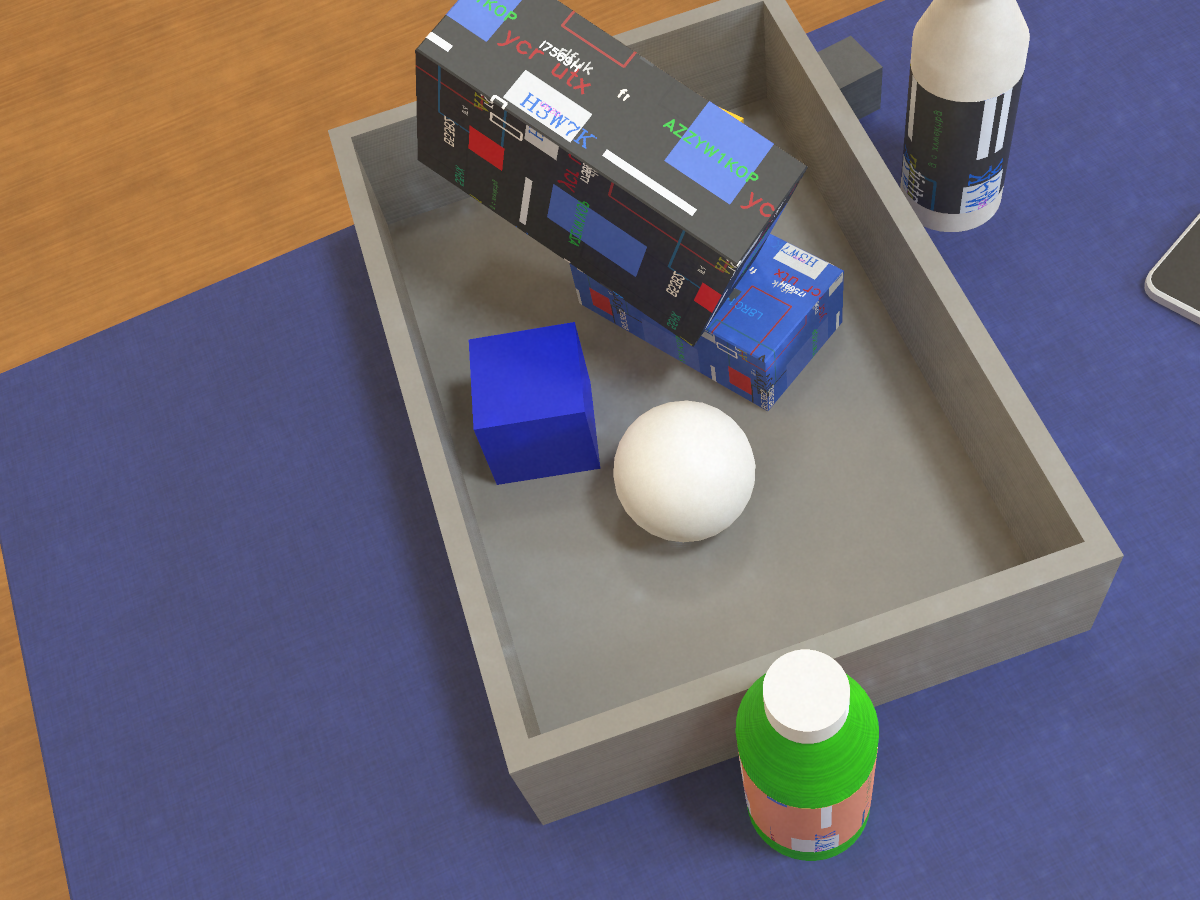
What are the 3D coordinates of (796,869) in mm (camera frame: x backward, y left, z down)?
(-552, -83, 177)

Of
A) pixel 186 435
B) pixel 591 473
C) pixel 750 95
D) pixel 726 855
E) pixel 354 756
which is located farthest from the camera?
pixel 750 95

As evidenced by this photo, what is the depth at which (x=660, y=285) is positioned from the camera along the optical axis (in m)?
0.609

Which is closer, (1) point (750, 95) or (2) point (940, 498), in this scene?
(2) point (940, 498)

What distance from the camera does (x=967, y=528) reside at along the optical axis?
61.9cm

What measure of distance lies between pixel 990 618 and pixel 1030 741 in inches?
2.73

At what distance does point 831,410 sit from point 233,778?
340mm

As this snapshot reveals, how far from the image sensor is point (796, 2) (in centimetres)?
177.7

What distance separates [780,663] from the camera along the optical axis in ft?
1.514

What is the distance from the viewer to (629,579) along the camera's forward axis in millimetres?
630

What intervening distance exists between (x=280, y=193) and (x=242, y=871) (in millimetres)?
1285

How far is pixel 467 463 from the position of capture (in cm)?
67.7

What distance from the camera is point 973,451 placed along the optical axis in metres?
0.628

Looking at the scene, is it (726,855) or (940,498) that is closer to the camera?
(726,855)

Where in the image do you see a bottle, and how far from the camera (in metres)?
(807, 756), 0.465 metres

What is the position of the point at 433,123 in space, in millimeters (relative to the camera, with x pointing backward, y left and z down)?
(-609, 77, -152)

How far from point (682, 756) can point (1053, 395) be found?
0.869 ft

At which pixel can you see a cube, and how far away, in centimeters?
(533, 403), 62.5 centimeters

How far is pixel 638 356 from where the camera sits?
696 millimetres
